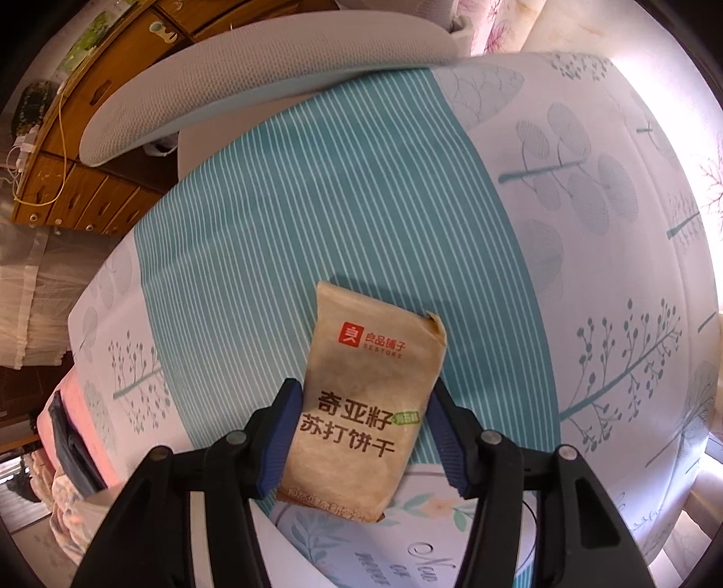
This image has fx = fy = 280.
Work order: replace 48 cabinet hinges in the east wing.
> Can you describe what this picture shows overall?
A tan packet with Chinese writing lies on a table covered by a teal-striped cloth with white, plant-patterned sides. Two dark gripper fingers reach in from the bottom of the view. A padded, light-coloured chair back and wooden drawers can be seen beyond the table.
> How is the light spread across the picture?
Uneven, with a bright right side
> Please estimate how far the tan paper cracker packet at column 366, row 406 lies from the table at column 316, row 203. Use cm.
10.2 cm.
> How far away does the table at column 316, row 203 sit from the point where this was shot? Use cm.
13.3 cm.
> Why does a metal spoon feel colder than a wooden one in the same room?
Metal conducts heat away from your hand faster than wood does.
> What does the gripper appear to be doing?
Picking up or placing a snack packet
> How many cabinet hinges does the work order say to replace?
The work order says to replace 48 cabinet hinges.
